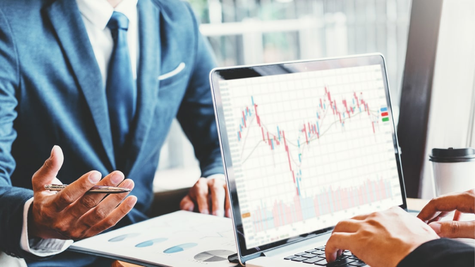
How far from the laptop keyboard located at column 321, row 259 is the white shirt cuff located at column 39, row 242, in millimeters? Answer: 419 mm or so.
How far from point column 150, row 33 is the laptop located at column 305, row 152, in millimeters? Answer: 560 mm or so.
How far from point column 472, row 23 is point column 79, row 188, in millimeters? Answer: 834 mm or so.
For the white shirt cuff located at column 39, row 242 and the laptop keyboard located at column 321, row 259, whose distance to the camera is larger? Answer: The white shirt cuff is more distant.
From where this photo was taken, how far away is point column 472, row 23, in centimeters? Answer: Maybe 137.2 cm.
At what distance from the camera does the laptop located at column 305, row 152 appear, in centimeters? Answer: 96.1 cm, roughly.
